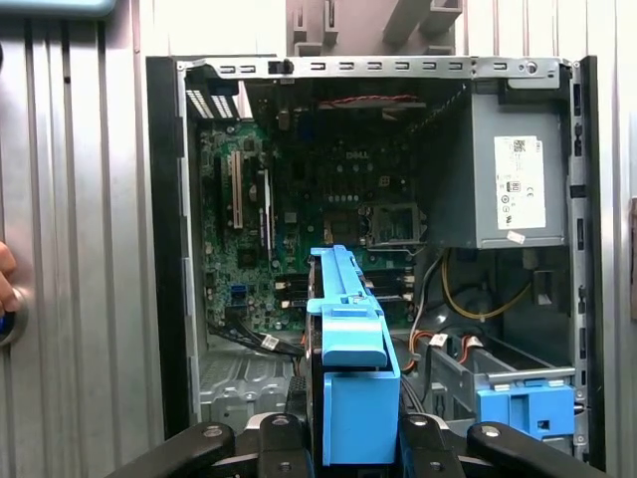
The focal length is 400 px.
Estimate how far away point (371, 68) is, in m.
0.305
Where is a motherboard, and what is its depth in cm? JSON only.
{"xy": [282, 198], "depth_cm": 45.7}
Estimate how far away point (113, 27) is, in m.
0.457
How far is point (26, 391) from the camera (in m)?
0.455
